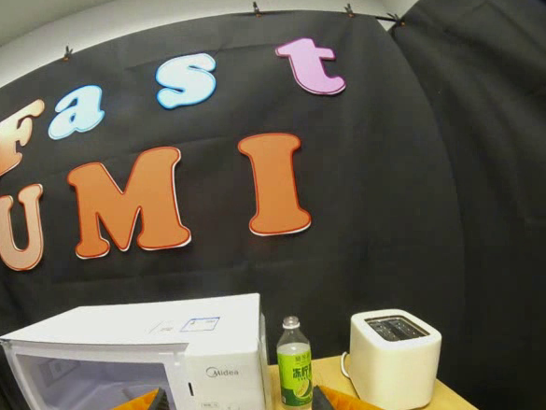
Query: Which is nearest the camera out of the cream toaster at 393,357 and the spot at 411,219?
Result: the cream toaster at 393,357
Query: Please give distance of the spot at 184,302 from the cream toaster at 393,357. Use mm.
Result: 377 millimeters
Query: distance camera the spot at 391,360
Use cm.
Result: 36 centimeters
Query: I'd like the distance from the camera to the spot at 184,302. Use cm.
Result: 50 centimeters
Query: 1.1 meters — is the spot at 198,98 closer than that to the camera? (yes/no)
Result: yes
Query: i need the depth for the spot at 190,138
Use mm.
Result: 771 millimeters
